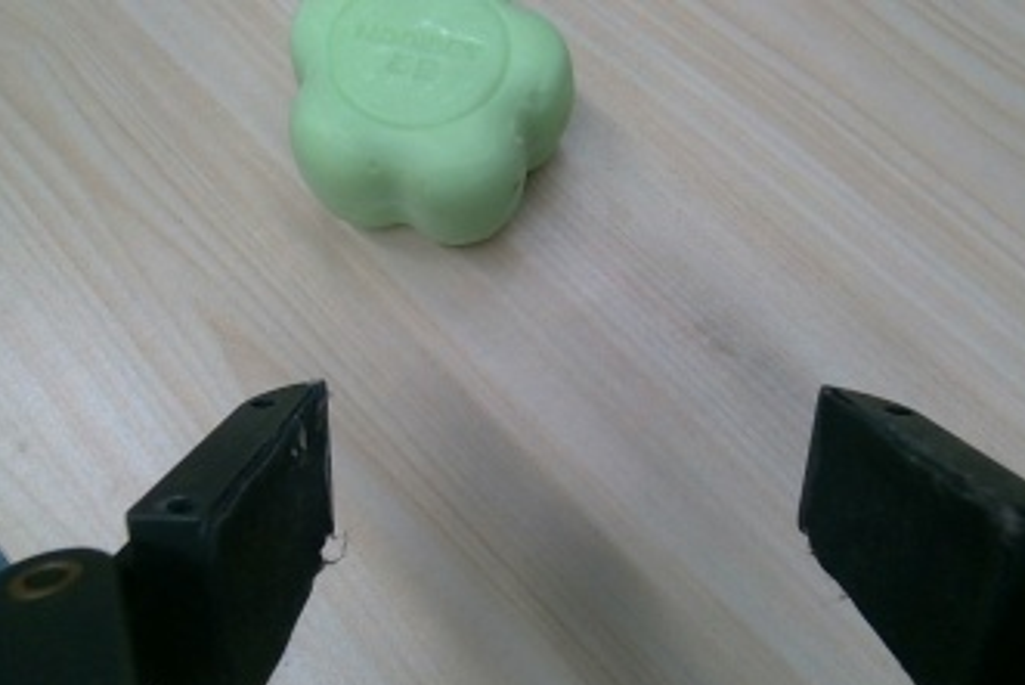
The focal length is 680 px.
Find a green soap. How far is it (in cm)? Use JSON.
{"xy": [435, 100], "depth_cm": 13.8}
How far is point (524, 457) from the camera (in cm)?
15.5
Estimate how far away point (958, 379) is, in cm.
16.1
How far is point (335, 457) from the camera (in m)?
0.155
